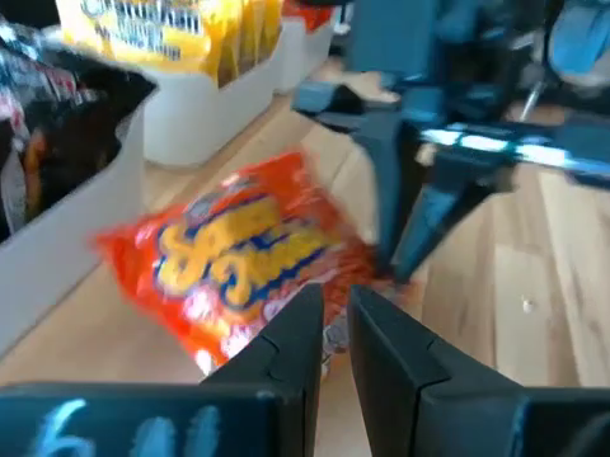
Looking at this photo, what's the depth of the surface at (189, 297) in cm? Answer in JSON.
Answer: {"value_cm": 14.7}
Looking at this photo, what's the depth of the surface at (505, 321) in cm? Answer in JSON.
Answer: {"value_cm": 24.4}
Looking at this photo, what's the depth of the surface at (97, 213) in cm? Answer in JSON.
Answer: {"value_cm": 23.1}
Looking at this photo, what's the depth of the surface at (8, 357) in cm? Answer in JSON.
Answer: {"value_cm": 19.2}
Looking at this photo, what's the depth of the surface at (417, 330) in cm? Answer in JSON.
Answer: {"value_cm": 7.7}
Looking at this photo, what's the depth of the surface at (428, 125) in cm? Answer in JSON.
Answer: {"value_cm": 20.5}
